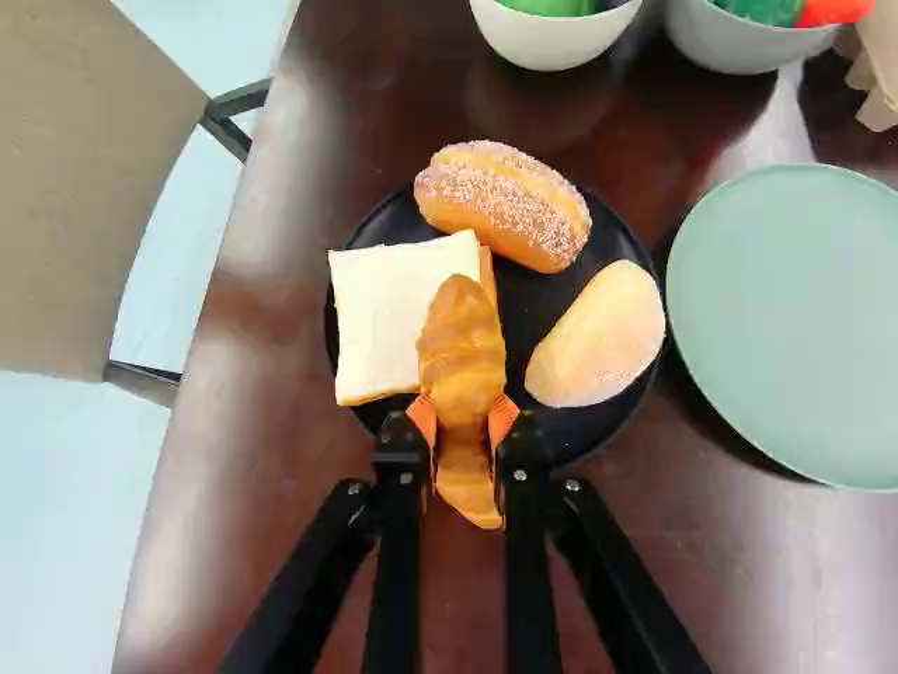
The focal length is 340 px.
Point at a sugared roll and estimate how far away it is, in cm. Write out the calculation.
Position in the image: (505, 202)
Endpoints: (427, 167), (587, 237)
Size in pixels = √((587 - 427)² + (237 - 167)²) = 175 px
True size ≈ 12.7 cm
Distance from the camera = focal length · true size / size in pixels = 340 · 12.7 / 175 = 24.7 cm
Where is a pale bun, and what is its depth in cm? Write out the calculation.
Position in the image: (599, 337)
Endpoints: (551, 406), (653, 281)
Size in pixels = √((653 - 551)² + (406 - 281)²) = 161 px
True size ≈ 10.4 cm
Distance from the camera = focal length · true size / size in pixels = 340 · 10.4 / 161 = 22.0 cm
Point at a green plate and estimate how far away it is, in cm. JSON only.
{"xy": [793, 325], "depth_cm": 25.1}
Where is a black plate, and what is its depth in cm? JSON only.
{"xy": [573, 437], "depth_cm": 23.4}
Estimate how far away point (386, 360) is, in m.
0.22
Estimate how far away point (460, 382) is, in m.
0.17
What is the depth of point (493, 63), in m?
0.34
